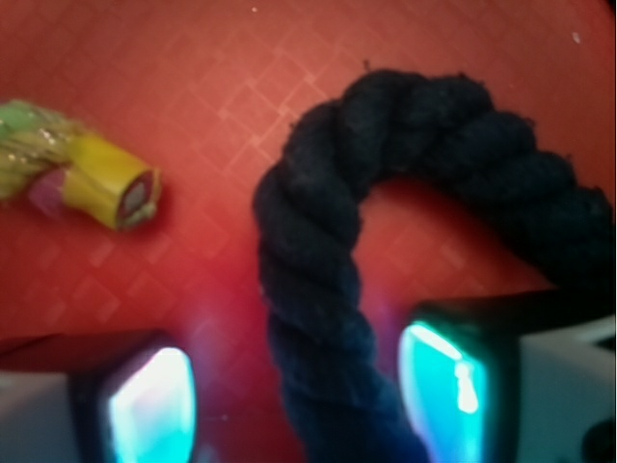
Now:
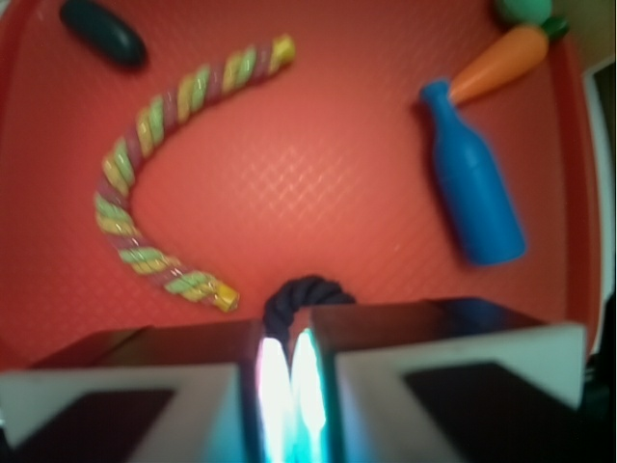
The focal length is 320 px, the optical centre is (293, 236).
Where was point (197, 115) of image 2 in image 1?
out of view
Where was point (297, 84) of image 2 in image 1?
out of view
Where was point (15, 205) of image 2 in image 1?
out of view
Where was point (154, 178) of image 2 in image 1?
out of view
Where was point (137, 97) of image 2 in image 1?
out of view
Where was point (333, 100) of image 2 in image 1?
out of view
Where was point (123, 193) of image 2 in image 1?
out of view
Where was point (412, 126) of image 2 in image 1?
out of view
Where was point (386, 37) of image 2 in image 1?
out of view
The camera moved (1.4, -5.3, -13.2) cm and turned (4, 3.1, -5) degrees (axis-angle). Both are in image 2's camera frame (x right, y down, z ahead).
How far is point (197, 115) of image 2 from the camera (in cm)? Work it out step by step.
Match in image 1: out of view, so can't triangulate
Depth by eye: about 17.8 cm
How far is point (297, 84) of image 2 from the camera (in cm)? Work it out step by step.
Match in image 1: out of view, so can't triangulate
Depth by eye: about 18.2 cm
